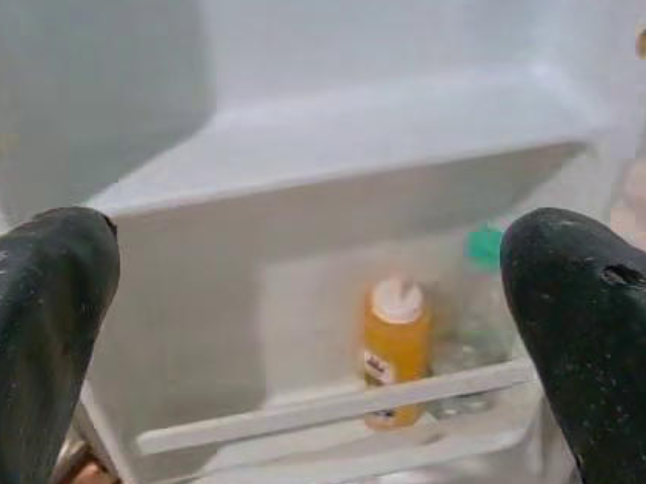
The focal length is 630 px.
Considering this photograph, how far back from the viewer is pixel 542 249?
9.3cm

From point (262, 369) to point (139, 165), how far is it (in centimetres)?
26.7

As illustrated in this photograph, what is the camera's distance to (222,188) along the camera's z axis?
0.35 metres

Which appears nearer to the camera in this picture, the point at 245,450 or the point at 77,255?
the point at 77,255

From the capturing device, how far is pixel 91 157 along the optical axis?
0.36 metres

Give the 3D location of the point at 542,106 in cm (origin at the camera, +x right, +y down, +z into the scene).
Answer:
(13.2, -8.2, 38.4)

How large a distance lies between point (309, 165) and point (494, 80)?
134 mm

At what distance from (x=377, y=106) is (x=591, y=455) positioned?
328 millimetres

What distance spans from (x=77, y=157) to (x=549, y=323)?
1.067 feet

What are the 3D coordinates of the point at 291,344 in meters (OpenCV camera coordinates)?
(-0.028, 0.090, 0.556)

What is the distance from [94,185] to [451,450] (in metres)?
0.40

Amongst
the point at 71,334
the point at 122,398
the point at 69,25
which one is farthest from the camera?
the point at 122,398

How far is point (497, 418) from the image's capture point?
22.19 inches

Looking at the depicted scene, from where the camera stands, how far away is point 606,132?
1.206 feet

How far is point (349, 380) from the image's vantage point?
0.59 m

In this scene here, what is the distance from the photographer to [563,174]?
1.330ft

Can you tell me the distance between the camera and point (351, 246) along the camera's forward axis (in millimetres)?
482

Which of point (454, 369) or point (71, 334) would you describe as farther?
point (454, 369)

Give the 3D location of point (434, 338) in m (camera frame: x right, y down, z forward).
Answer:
(0.093, 0.081, 0.544)

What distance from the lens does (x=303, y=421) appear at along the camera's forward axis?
1.736 feet

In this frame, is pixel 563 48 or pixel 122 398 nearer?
pixel 563 48

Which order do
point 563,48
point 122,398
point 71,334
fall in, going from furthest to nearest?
point 122,398, point 563,48, point 71,334

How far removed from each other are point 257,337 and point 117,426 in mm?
138
